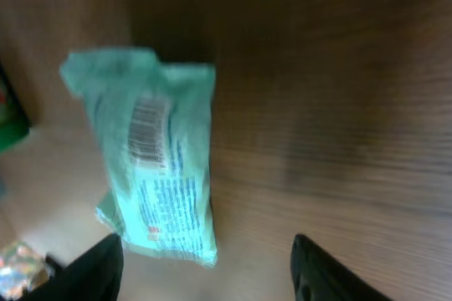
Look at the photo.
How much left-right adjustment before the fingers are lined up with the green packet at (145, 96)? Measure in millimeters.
21 mm to the left

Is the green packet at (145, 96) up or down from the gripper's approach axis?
up

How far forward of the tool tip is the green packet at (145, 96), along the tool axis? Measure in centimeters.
2.5 cm

